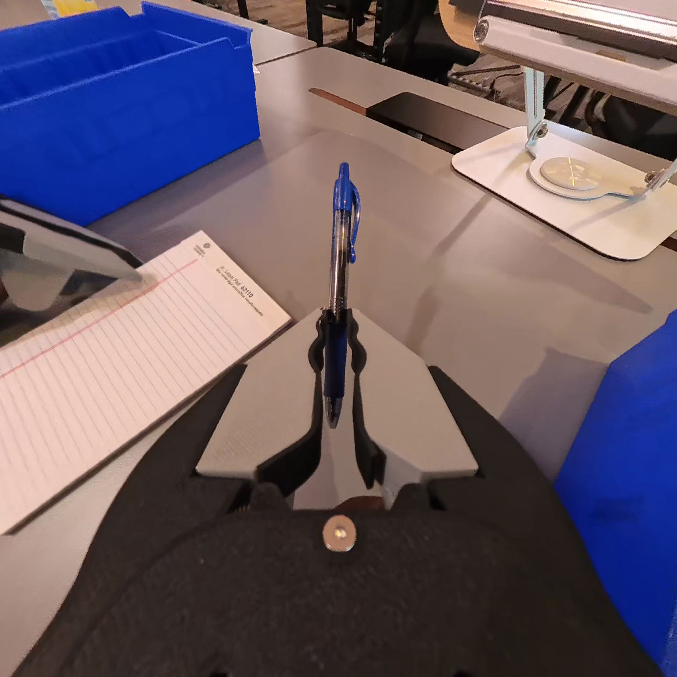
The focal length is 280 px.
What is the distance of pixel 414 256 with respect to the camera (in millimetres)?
269

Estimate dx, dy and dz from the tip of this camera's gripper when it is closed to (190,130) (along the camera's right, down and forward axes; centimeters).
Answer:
(-16.4, -21.7, 16.3)

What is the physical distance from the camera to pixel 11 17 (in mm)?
721

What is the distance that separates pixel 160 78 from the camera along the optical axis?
267 mm

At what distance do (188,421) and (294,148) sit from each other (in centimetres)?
40.8

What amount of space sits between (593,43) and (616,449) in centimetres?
27.3

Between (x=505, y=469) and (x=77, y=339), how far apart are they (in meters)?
0.29

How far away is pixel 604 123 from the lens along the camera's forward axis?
3.989 feet

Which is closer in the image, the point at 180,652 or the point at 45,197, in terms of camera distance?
the point at 180,652

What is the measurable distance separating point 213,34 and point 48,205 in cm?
28.2

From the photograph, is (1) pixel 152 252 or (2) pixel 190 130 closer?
(1) pixel 152 252

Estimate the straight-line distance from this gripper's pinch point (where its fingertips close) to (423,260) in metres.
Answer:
0.15

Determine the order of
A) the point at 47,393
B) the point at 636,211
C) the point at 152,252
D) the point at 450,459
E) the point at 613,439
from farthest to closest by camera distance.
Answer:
the point at 636,211
the point at 152,252
the point at 47,393
the point at 613,439
the point at 450,459

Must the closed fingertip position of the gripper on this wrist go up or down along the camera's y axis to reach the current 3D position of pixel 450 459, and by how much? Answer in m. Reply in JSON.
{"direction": "down", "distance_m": 0.043}

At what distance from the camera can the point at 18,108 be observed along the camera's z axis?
21.2 centimetres

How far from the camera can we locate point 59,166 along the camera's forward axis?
0.25 meters

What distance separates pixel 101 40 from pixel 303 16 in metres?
4.54

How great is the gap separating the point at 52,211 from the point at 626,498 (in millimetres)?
446

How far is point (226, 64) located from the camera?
0.995 ft

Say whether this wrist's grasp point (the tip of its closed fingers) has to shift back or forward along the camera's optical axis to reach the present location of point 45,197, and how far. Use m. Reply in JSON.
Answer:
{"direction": "forward", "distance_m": 0.102}

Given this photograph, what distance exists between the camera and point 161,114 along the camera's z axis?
0.934 ft

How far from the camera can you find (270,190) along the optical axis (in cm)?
32.7

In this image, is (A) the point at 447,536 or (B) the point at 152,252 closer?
(A) the point at 447,536

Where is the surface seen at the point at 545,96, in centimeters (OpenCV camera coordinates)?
(134.8, -157.3, 184.8)

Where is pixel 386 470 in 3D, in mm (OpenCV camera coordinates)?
(12, 32, 69)

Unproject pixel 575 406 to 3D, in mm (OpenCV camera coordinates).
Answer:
(161, 46, 193)

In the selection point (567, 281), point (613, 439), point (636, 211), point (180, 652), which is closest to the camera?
point (180, 652)
